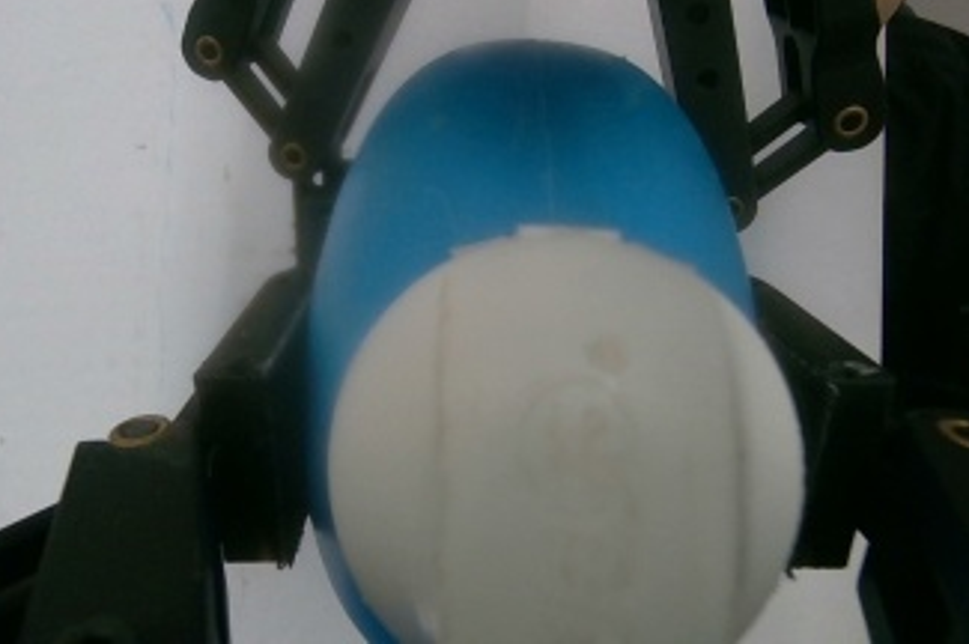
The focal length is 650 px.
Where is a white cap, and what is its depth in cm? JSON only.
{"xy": [567, 445], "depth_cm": 5.5}
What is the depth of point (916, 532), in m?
0.07
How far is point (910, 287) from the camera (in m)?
0.37
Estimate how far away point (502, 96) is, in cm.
8.1
